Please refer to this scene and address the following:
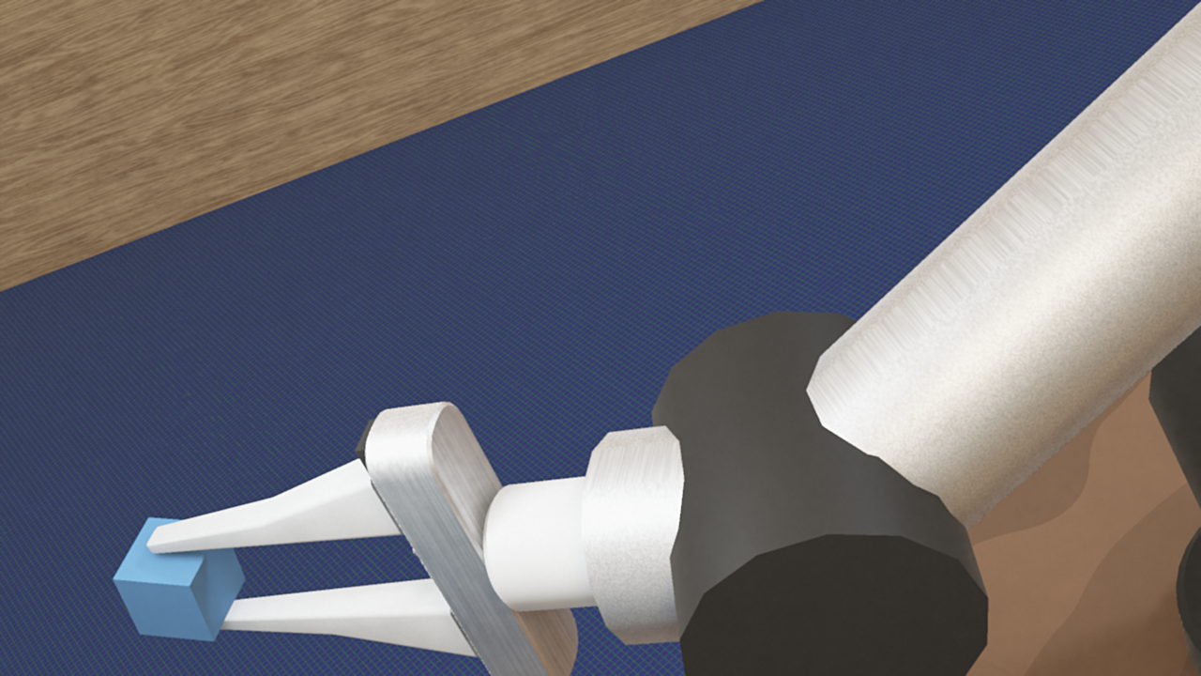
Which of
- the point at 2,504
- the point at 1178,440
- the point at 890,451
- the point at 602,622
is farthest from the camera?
the point at 2,504

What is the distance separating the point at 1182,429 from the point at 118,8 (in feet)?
7.562

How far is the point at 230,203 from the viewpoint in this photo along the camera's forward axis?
292.4cm

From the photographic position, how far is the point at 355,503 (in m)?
0.617

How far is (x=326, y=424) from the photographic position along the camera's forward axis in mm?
2346

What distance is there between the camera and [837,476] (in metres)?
0.528

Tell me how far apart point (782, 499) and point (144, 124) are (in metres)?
2.469

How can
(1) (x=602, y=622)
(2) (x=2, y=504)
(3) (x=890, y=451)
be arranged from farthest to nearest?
(2) (x=2, y=504) > (1) (x=602, y=622) > (3) (x=890, y=451)

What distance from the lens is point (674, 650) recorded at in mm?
1812

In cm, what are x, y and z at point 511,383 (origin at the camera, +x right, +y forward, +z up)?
(-12.1, 225.8, -6.2)

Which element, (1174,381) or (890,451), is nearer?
(890,451)

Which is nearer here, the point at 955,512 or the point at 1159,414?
the point at 955,512

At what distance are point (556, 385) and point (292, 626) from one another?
153.9 centimetres

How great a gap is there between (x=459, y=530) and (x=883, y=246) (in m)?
1.643

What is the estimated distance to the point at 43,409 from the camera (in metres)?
2.655

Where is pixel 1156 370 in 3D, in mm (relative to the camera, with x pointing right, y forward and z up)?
(240, 715, -14)

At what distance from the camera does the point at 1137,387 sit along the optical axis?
0.902 meters

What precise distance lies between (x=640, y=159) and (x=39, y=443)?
3.398 ft

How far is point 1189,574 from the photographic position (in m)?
0.761

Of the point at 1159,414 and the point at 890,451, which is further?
the point at 1159,414

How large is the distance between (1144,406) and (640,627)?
0.421 meters

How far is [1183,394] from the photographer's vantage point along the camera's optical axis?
0.691 meters

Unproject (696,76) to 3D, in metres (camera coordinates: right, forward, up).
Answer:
(0.154, 2.658, 0.420)
